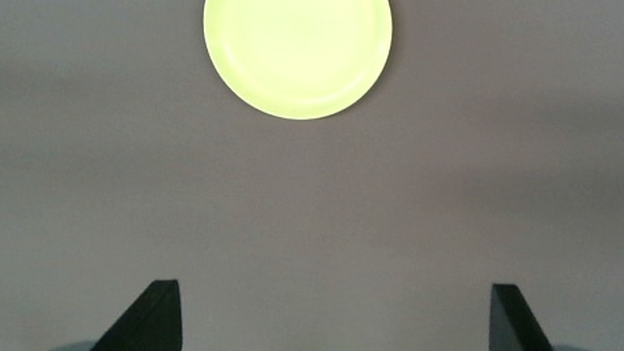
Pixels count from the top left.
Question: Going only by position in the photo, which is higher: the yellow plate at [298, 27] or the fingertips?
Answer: The yellow plate at [298, 27].

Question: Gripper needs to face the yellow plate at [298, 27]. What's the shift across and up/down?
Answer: Left: 6.4cm / up: 9.5cm.

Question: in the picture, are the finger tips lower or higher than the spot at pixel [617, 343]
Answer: Higher.

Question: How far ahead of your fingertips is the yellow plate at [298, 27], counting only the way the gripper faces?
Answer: ~38.1cm.

